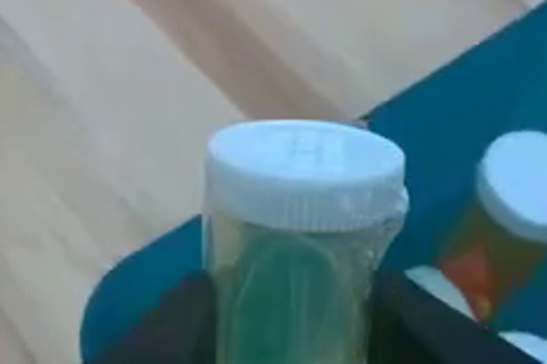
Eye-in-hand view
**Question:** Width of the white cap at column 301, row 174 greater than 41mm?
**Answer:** nope

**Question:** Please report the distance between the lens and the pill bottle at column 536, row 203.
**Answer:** 165mm

